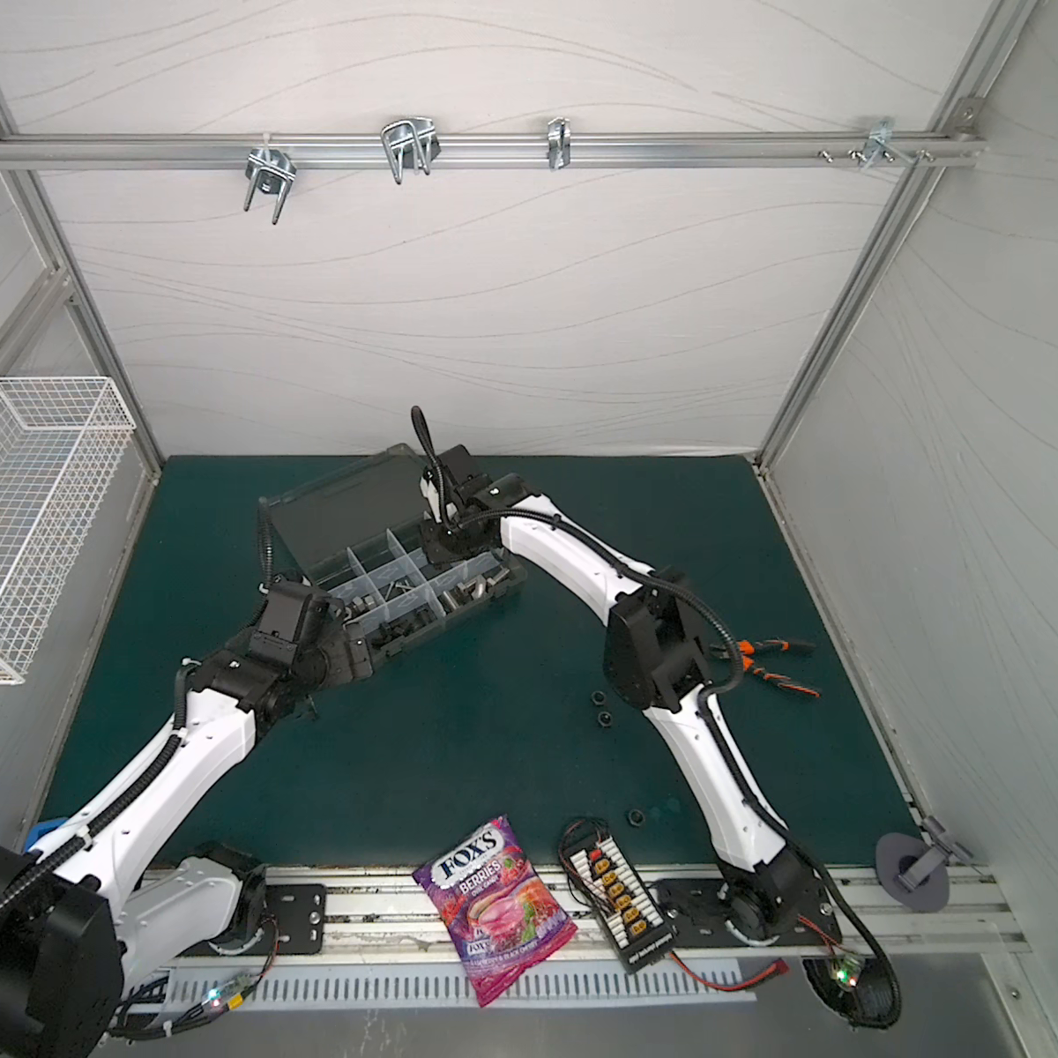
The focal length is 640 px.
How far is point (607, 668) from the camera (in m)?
0.666
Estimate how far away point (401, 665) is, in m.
0.972
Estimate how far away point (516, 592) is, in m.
1.043
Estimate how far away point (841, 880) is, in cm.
79.3
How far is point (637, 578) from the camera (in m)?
0.635
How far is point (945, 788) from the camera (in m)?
0.863
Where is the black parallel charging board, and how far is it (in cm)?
(591, 860), 77.8 cm
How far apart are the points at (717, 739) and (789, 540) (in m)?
0.646
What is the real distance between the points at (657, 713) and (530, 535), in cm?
22.5
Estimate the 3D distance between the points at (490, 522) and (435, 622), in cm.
27.6
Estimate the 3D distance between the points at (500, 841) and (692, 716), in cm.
29.7
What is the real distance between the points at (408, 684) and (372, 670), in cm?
19.9
